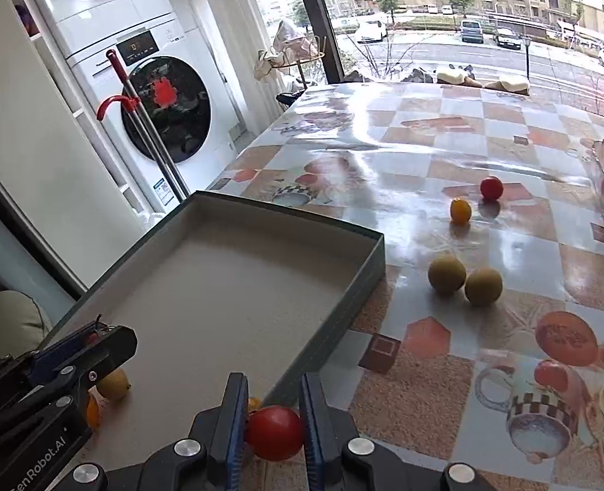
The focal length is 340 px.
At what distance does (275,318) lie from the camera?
233mm

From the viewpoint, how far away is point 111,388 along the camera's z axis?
194mm

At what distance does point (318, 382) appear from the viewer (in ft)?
0.346

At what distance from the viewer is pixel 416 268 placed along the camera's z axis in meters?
0.240

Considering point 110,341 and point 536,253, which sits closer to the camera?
point 110,341

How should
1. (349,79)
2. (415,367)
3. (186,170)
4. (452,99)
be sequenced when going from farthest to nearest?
1. (349,79)
2. (186,170)
3. (452,99)
4. (415,367)

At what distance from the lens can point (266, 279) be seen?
26.3cm

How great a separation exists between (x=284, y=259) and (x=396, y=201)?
11.9cm

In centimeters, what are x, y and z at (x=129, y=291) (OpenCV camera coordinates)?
(-16.6, 4.0, 29.1)

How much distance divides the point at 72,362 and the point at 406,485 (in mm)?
148

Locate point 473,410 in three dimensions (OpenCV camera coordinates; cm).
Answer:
(10.0, 8.7, 15.5)

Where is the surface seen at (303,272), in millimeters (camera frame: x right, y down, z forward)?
(1, 21, 259)

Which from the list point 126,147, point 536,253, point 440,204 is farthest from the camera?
point 126,147

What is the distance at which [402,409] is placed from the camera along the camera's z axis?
0.547 ft

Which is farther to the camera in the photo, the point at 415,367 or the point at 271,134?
the point at 271,134

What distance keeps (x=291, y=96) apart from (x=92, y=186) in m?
1.135

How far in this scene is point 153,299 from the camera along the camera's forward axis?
10.92 inches

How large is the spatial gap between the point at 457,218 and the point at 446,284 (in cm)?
8.1

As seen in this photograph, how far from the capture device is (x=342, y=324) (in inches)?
7.88

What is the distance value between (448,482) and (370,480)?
1.9cm

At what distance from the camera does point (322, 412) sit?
0.088 m

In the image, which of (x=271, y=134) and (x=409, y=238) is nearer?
(x=409, y=238)

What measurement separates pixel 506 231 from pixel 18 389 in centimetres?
36.3
